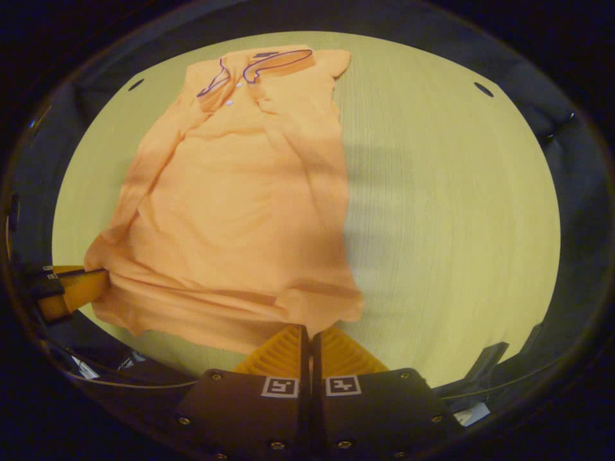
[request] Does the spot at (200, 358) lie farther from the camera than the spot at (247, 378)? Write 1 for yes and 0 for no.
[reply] 1
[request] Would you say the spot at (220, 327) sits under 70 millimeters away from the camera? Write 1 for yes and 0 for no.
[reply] 0
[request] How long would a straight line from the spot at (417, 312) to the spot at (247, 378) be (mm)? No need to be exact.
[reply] 168 millimeters
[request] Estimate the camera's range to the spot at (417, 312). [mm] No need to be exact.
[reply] 164 millimeters
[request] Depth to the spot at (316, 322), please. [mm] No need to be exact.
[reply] 143 millimeters
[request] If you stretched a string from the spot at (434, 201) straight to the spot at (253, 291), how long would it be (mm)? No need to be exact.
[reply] 202 millimeters
